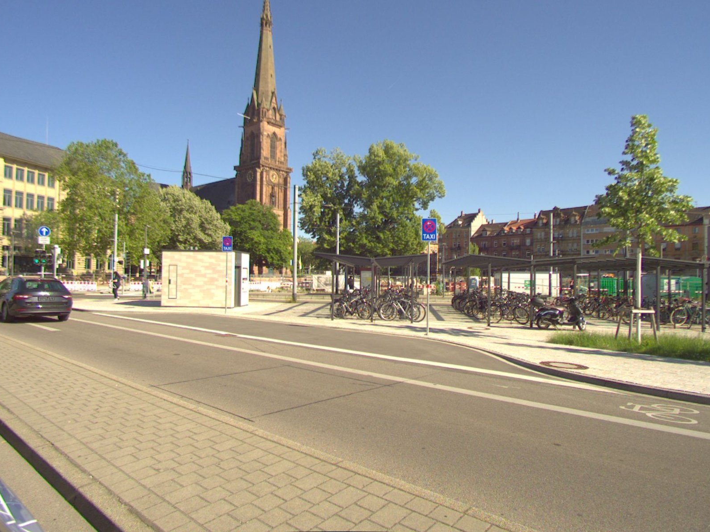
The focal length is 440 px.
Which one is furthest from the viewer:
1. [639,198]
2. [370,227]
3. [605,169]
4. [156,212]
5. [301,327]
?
[156,212]

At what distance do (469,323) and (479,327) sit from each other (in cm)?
118

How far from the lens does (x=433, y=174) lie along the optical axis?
5869 cm

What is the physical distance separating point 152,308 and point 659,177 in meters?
21.6

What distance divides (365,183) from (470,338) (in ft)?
181

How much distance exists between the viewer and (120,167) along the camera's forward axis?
65.2 meters

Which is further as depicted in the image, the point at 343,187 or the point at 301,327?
the point at 343,187

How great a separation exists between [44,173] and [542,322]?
84339 millimetres

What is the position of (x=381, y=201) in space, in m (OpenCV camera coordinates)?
(3.75, -8.93, 62.57)

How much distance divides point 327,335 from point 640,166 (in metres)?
9.21

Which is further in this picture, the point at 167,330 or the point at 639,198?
the point at 167,330

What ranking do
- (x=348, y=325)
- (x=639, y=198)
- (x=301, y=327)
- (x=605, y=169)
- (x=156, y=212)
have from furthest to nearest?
(x=156, y=212), (x=348, y=325), (x=301, y=327), (x=605, y=169), (x=639, y=198)

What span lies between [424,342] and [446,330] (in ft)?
13.4

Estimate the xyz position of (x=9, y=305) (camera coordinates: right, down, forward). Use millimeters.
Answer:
(-10806, 1206, 13550)

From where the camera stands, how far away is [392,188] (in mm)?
61987

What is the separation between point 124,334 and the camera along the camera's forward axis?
12.0m

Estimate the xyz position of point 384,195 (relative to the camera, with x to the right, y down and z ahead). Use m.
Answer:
(3.93, -9.29, 59.94)

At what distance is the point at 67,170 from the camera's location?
59912mm

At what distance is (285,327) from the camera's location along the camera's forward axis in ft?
46.8

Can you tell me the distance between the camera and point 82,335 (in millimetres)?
11207

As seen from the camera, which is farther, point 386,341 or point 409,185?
point 409,185

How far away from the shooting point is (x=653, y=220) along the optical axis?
10.8 meters

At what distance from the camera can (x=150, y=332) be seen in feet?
41.4
